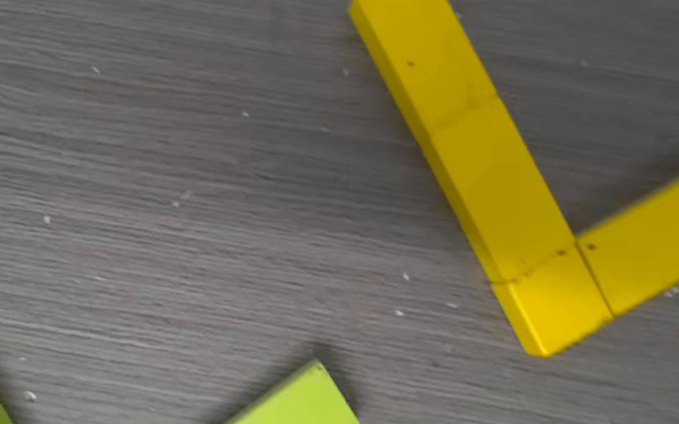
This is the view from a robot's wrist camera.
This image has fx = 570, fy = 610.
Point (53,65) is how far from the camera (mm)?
235 mm.
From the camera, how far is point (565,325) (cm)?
23.2 cm.
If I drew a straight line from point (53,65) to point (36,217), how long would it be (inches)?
2.4 in.
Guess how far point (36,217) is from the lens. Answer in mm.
225 mm.
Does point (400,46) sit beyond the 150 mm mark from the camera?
Yes.
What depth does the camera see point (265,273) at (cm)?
23.4 cm.
